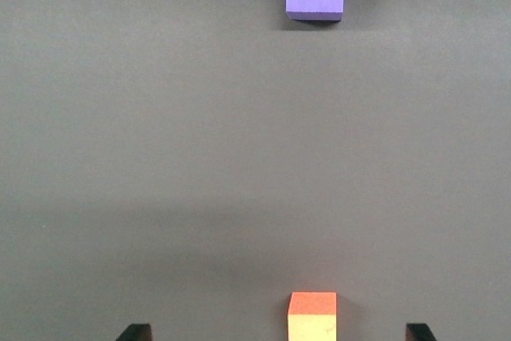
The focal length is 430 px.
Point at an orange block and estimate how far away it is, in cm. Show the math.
Position in the image: (312, 324)
Opposite edges: (287, 325), (336, 325)
Span in the image = 336 - 287 = 49 px
Physical span: about 6.2 cm
Depth = focal length * physical span / span in the image = 430 * 6.2 / 49 = 54.4 cm
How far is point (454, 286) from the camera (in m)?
0.580
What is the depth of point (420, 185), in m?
0.553
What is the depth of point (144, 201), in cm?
58.4
